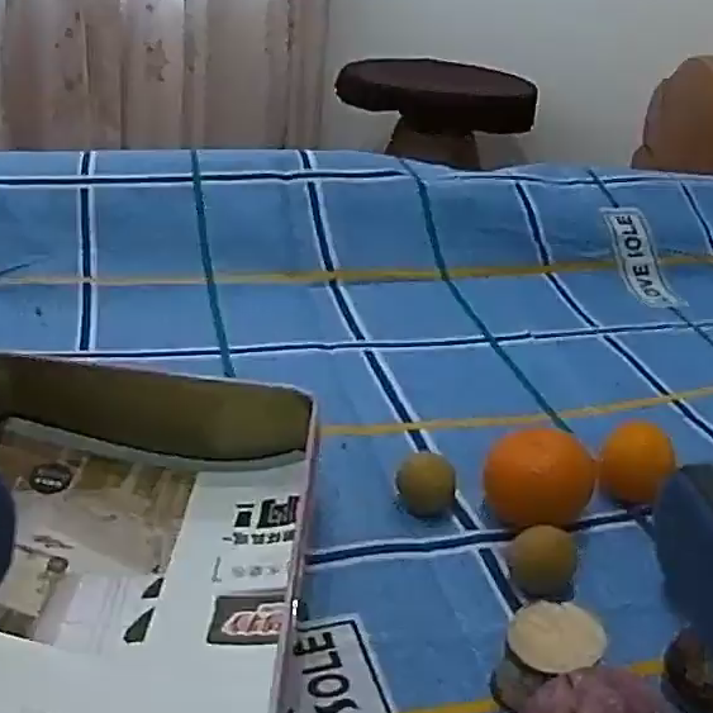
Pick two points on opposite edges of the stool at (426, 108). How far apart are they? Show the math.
Physical size ~ 57.5 cm
Endpoints: (336, 91), (529, 129)
Apparent size = sqrt((529 - 336)**2 + (129 - 91)**2) = 197 px
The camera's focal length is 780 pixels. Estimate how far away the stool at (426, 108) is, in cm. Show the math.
Distance from the camera = focal length * physical size / apparent size = 780 * 57.5 / 197 = 227.7 cm
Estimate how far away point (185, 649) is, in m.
0.233
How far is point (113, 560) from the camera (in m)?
0.267
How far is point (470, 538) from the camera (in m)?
0.295
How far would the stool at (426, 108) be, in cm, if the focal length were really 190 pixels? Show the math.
Distance from the camera = focal length * physical size / apparent size = 190 * 57.5 / 197 = 55.5 cm
